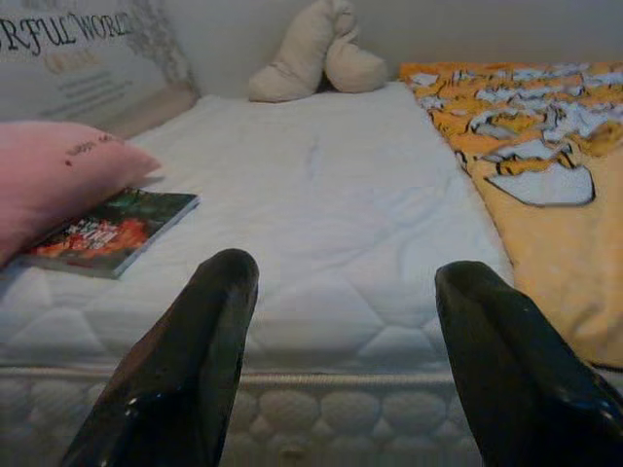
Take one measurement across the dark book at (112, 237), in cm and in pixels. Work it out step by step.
Actual size ~ 21.2 cm
Edge pixels: (57, 270), (190, 193)
Size in pixels = sqrt((190 - 57)**2 + (270 - 193)**2) = 154 px
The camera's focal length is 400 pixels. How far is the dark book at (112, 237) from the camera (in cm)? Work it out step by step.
Distance = focal length * actual size / size in pixels = 400 * 21.2 / 154 = 55.1 cm
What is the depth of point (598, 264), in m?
0.395
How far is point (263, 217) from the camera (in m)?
0.563
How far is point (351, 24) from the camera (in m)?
1.263
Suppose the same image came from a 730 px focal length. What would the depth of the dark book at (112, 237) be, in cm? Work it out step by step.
Distance = focal length * actual size / size in pixels = 730 * 21.2 / 154 = 100.5 cm
